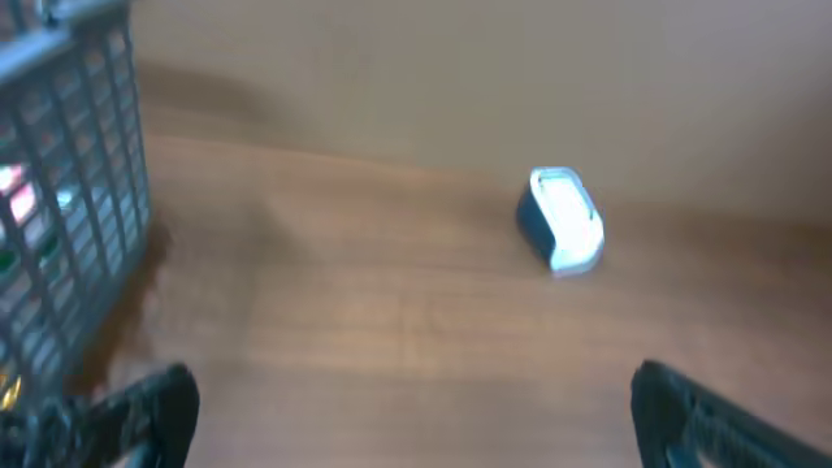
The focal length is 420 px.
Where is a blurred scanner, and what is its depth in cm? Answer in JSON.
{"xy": [562, 221], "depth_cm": 56.9}
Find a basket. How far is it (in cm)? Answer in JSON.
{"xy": [72, 183], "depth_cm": 30.2}
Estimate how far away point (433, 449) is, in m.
0.385
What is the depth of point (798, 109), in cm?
67.7
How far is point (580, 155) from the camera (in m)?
0.718
